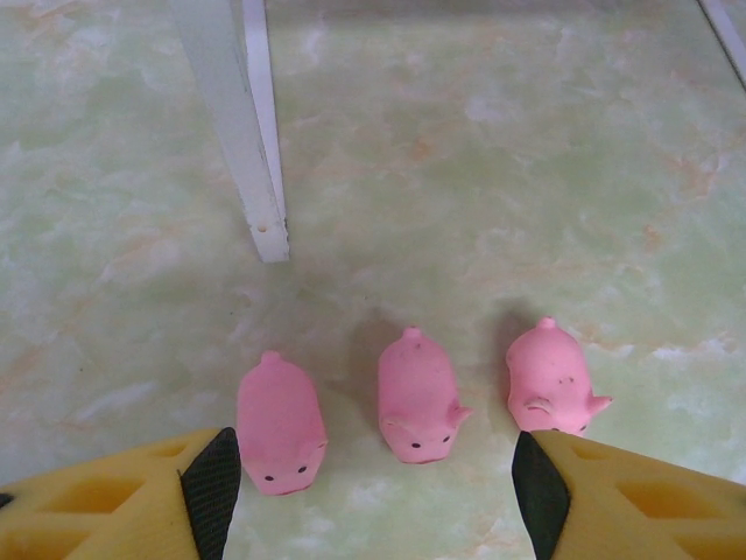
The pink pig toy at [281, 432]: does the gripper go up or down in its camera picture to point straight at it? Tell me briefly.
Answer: Down, in its own frame.
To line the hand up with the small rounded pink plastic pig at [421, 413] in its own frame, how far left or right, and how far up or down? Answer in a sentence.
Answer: Move the gripper 15 mm to the right and 47 mm down.
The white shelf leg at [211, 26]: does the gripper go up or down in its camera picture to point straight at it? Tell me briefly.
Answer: Up, in its own frame.
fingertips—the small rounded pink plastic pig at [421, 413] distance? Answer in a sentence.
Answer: It measures 70 mm.
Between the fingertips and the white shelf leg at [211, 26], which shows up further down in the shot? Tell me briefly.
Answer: In the shot, the fingertips appear further down.
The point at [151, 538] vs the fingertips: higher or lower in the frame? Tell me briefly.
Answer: The point at [151, 538] is lower in the frame.
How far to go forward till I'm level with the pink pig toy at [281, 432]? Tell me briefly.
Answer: Approx. 40 mm.
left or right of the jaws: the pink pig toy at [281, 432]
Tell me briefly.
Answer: Left, that's it.
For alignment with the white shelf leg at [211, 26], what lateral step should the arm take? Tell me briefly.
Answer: Best guess: 35 mm to the left.
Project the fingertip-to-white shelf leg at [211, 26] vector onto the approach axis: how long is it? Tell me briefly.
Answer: 37 mm or so.
